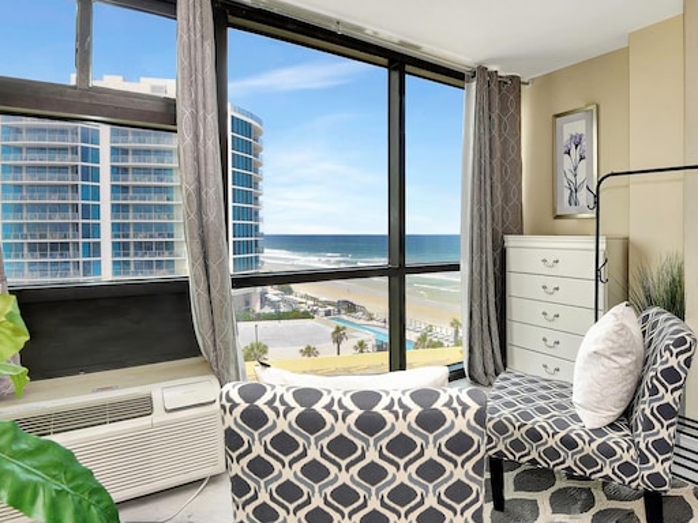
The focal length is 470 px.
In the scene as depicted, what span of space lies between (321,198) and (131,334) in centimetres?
155

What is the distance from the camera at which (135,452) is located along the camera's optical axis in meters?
1.98

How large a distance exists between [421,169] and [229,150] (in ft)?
6.55

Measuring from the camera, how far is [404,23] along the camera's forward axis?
2811mm

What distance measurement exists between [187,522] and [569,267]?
2.51 meters

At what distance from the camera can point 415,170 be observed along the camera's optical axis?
390cm

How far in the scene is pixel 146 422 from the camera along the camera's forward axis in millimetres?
2002

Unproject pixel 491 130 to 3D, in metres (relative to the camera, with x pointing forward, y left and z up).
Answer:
(3.47, -1.07, 0.99)

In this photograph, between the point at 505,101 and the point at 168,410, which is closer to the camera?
the point at 168,410

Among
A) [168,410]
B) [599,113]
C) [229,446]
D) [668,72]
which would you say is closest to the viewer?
[229,446]

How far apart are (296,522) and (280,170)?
2.32 m

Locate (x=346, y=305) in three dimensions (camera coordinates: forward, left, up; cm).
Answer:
(358, 1, -34)

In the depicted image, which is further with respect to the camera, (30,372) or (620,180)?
(620,180)

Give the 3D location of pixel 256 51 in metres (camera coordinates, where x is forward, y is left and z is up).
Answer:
(3.05, 0.58, 1.34)

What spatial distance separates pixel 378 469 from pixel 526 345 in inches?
102

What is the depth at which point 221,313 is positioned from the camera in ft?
7.60

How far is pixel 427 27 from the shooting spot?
286 cm

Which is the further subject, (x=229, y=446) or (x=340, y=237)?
(x=340, y=237)

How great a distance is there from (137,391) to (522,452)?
5.28 ft

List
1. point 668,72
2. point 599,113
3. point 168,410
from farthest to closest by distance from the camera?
point 599,113
point 668,72
point 168,410

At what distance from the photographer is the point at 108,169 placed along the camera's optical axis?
7.65 ft

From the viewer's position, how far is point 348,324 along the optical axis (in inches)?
141

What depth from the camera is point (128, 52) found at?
234 cm
